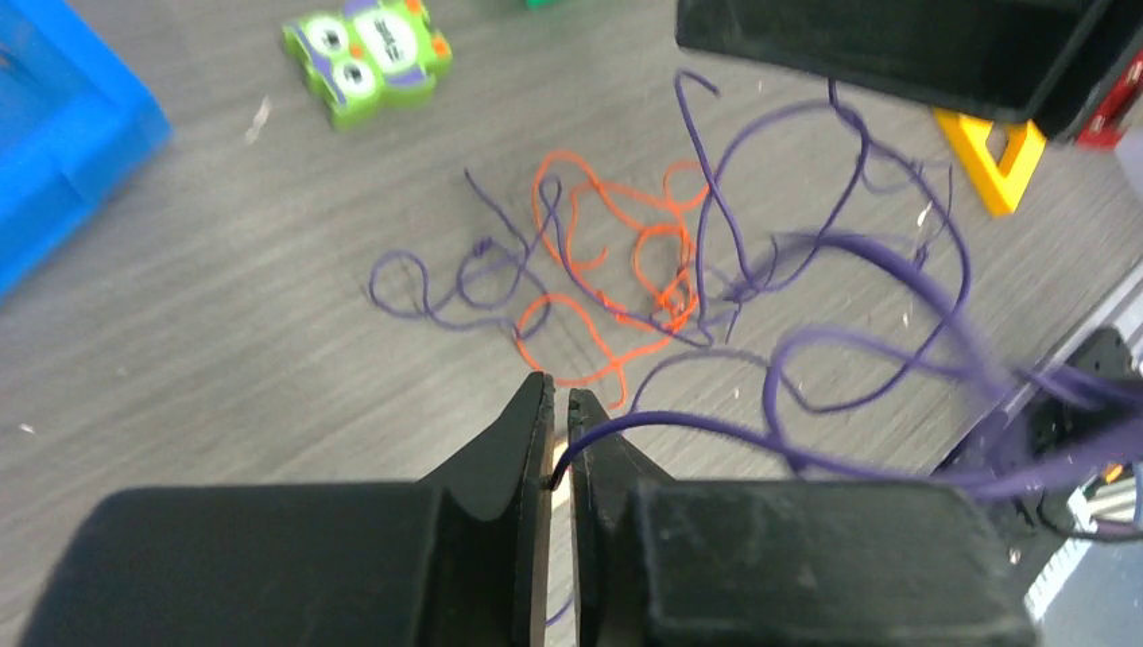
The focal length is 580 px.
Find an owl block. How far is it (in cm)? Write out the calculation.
Pixel: (371, 50)
Endpoints: (306, 80), (439, 32)
Apparent span = sqrt((439 - 306)**2 + (80 - 32)**2) = 141 px
True span ~ 7.0 cm
Depth = focal length * true span / apparent span = 580 * 7.0 / 141 = 28.8 cm
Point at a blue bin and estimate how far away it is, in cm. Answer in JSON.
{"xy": [85, 127], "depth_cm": 20.0}
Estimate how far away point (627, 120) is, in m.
0.352
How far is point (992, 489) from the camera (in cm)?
41.5
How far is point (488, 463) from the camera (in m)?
0.089
